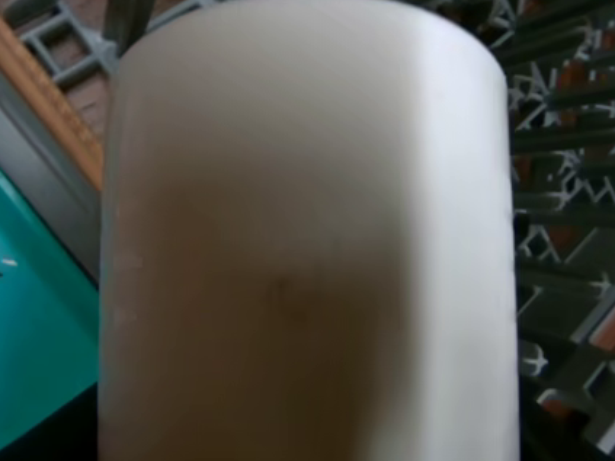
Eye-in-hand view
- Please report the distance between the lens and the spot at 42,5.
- roughly 18.8 centimetres
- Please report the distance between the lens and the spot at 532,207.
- roughly 21.4 centimetres
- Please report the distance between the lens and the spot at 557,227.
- roughly 31.8 centimetres
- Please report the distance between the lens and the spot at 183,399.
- roughly 5.5 centimetres
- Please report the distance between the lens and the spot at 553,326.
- roughly 28.1 centimetres
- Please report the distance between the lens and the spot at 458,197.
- roughly 5.6 centimetres
